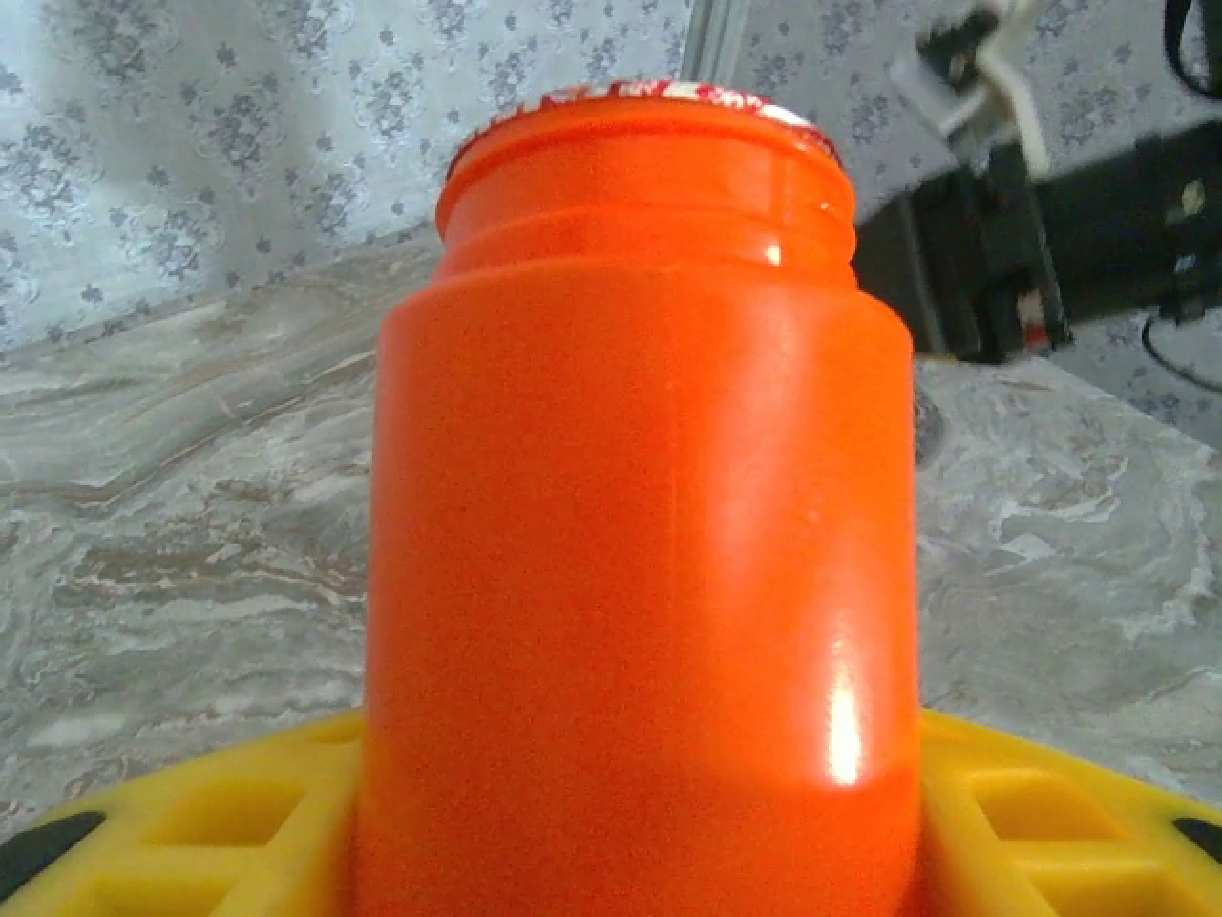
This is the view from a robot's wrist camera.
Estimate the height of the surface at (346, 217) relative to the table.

20 millimetres

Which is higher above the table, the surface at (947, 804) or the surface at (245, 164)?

the surface at (947, 804)

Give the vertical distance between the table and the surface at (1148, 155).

250 millimetres

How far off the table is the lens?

320 millimetres

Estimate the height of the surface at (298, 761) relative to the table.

248 millimetres

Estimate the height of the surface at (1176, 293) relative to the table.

217 millimetres

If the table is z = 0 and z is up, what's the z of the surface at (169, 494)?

0 millimetres

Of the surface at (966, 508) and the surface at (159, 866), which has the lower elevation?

the surface at (966, 508)

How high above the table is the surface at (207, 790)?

250 millimetres

